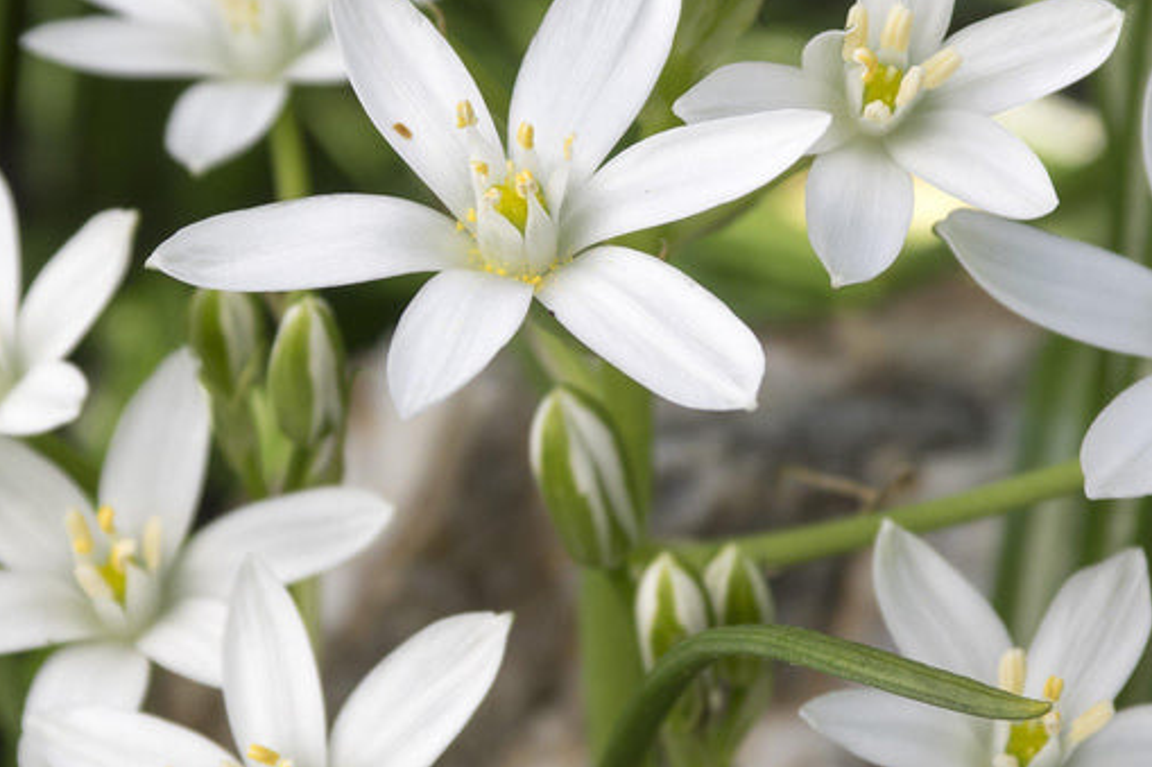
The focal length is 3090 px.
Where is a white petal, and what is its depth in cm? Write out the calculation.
Position in the image: (308, 245)
Opposite edges: (148, 259), (458, 231)
Span in the image = sqrt((458 - 148)^2 + (259 - 231)^2) = 311 px
Actual span ≈ 1.8 cm
Depth = focal length * actual span / span in the image = 3090 * 1.8 / 311 = 17.9 cm
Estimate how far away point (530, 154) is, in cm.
18.7
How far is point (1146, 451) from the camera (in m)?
0.177
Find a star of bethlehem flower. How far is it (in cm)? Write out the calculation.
Position in the image: (521, 188)
Opposite edges: (155, 252), (824, 125)
Span in the image = sqrt((824 - 155)^2 + (252 - 125)^2) = 681 px
Actual span ≈ 4.0 cm
Depth = focal length * actual span / span in the image = 3090 * 4.0 / 681 = 18.1 cm
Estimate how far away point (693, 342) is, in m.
0.174
